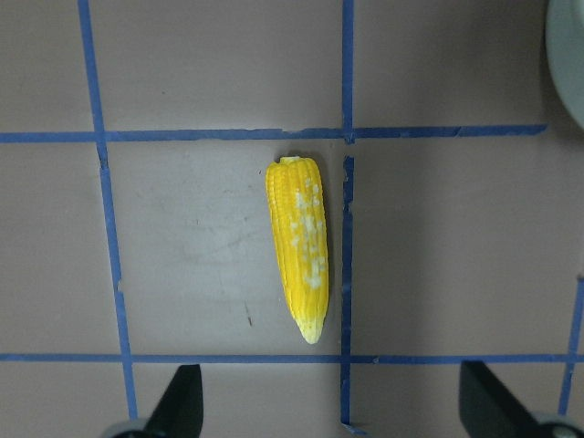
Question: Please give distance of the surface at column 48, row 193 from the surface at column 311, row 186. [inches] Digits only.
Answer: 10.1

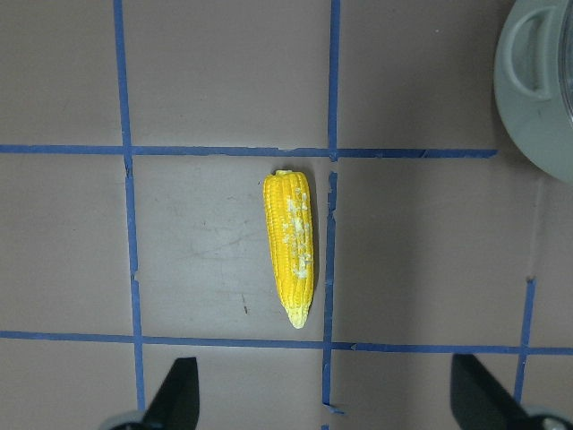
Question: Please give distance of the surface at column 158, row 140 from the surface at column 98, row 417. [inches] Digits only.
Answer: 15.0

